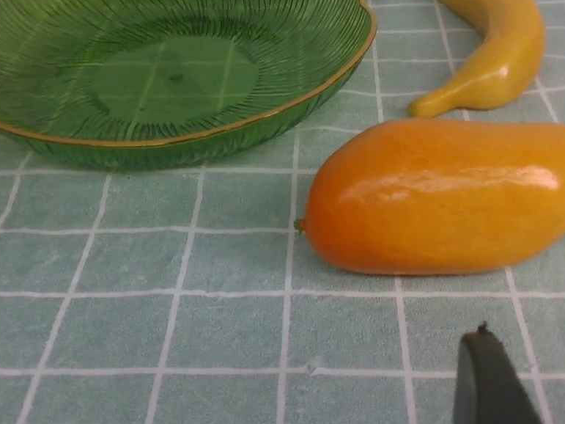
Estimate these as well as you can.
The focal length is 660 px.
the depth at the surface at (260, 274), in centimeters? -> Around 29.3 centimeters
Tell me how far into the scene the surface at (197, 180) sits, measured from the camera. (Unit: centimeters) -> Around 34.3 centimeters
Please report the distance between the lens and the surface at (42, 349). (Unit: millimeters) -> Around 271 millimeters
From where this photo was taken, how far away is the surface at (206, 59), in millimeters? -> Around 439 millimeters
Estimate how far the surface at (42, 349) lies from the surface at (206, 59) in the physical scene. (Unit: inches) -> Around 9.2 inches
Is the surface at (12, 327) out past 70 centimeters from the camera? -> No
